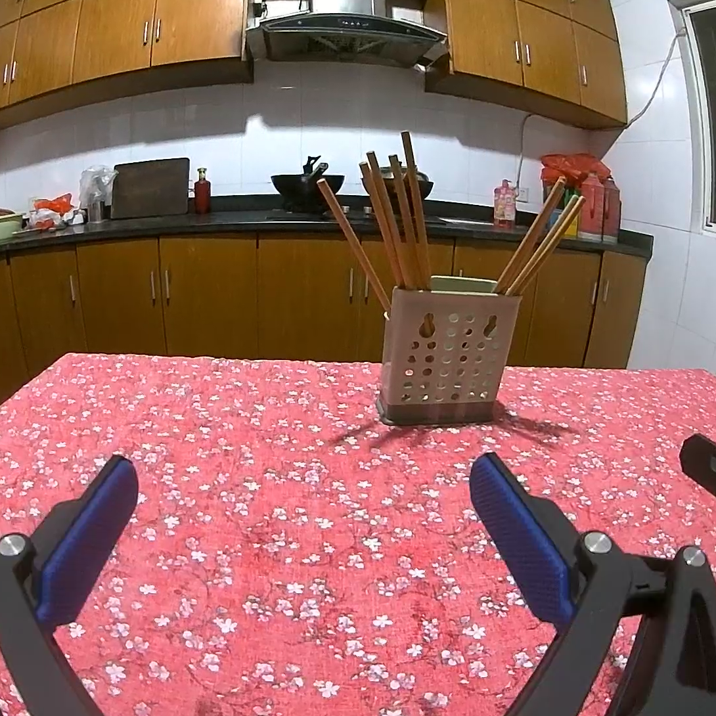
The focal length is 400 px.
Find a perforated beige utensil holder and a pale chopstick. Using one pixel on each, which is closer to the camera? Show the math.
Perforated beige utensil holder: pixel (447, 338), depth ≈ 36.7 cm
Pale chopstick: pixel (520, 258), depth ≈ 32.9 cm
Depths: 32.9 < 36.7
Closer to the camera: pale chopstick
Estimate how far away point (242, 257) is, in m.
1.439
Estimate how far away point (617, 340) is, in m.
1.606
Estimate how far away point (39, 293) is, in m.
1.450
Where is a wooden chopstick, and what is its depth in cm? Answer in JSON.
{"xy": [425, 267], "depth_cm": 34.0}
